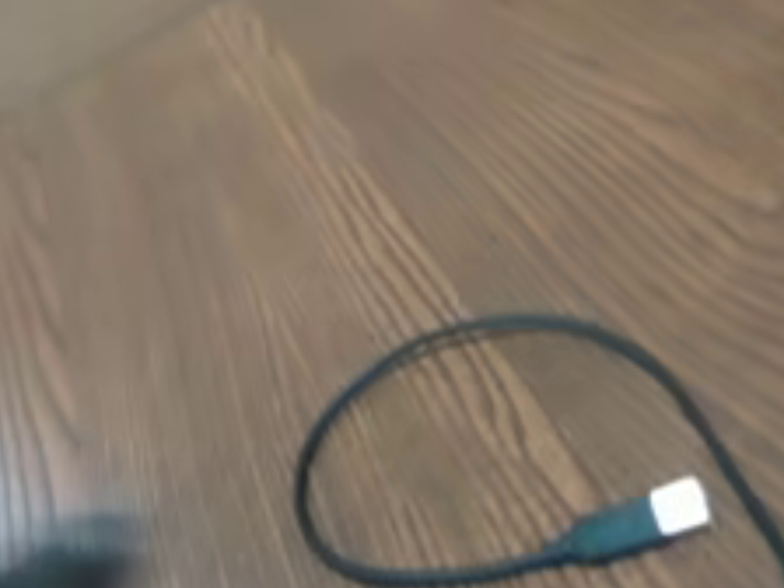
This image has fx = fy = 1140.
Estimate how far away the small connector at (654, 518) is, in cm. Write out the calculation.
Physical span ≈ 4.6 cm
Edges: (562, 555), (705, 498)
Apparent span = √((705 − 562)² + (555 − 498)²) = 154 px
Depth = focal length × physical span ÷ apparent span = 1140 × 4.6 ÷ 154 = 34.1 cm
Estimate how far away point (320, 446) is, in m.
0.413
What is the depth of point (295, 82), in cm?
66.4
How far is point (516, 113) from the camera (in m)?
0.550
